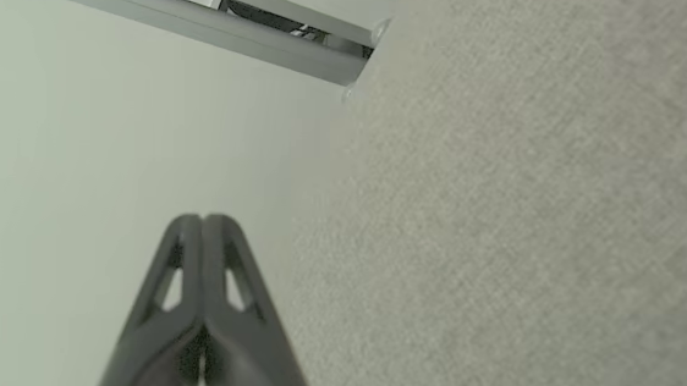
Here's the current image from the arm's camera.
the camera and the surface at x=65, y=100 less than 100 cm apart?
Yes.
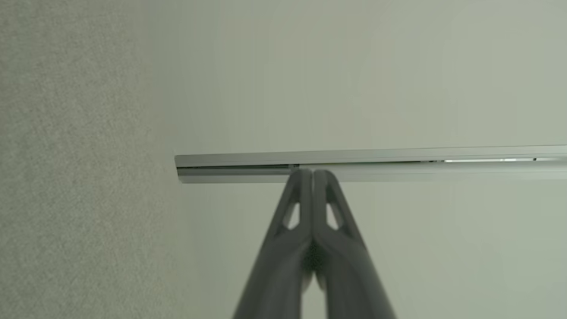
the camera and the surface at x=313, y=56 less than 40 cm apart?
No.
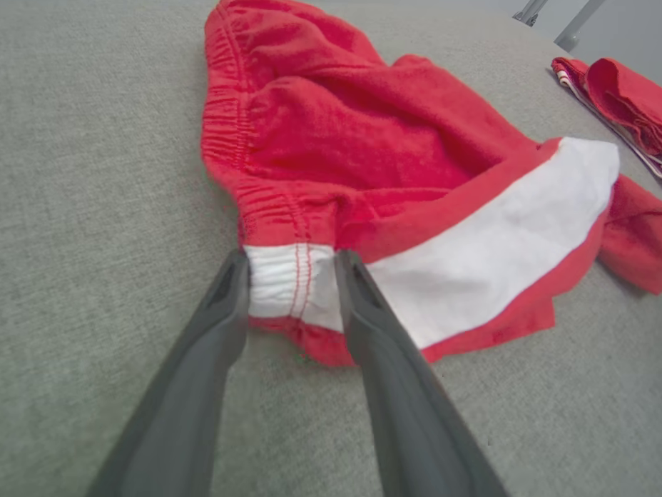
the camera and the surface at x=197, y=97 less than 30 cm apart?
Yes.
